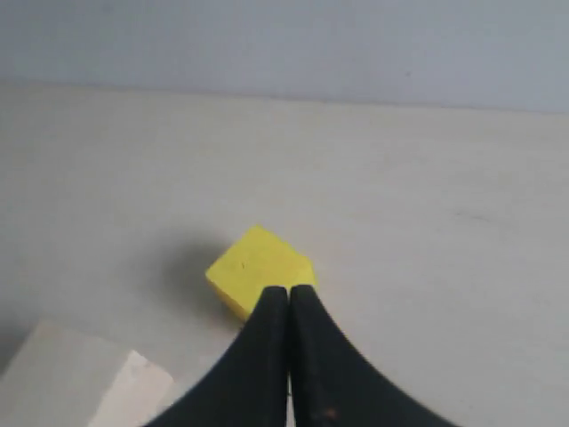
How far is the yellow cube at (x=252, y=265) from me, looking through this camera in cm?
33.6 centimeters
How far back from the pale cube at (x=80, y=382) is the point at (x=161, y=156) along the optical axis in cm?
24.0 centimeters
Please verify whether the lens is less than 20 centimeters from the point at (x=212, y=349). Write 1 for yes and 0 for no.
0
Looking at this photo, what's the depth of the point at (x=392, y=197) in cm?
42.4 centimeters
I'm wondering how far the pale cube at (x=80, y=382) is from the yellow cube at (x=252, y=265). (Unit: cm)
13.5 centimeters
